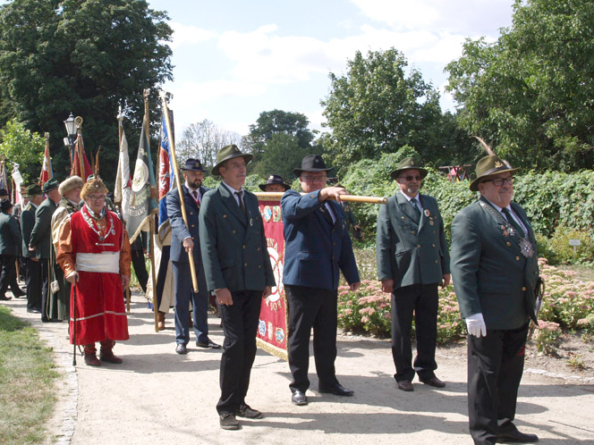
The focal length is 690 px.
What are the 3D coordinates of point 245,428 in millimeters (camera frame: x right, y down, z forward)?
(-373, 1480, 5019)

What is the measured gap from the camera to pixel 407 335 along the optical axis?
19.7ft

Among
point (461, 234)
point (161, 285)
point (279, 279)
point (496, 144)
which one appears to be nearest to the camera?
point (461, 234)

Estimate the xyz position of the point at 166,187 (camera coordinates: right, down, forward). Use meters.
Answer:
(-1.66, -0.45, 8.73)

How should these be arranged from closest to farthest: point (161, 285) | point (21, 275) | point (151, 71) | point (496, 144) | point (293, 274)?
1. point (293, 274)
2. point (161, 285)
3. point (21, 275)
4. point (496, 144)
5. point (151, 71)

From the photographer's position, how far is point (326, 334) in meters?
5.78

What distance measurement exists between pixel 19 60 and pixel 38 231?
103ft

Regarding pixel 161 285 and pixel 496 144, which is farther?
pixel 496 144

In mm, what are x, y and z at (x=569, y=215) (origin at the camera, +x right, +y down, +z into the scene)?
(6741, -178, 17391)

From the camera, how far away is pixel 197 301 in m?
7.71

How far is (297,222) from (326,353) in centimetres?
112

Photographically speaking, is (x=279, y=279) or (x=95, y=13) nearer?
(x=279, y=279)

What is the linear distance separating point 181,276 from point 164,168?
167 cm

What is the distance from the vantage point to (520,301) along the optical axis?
4.40 m

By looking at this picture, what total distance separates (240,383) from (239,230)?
1.13 m

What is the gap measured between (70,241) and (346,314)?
11.4ft

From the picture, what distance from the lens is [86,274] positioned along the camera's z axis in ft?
23.0

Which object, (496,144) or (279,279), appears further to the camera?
(496,144)

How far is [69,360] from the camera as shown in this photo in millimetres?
7198

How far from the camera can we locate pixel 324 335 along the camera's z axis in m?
5.77

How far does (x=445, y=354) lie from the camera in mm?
7386

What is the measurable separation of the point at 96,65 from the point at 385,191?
68.1 ft

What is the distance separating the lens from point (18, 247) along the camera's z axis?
12123 mm
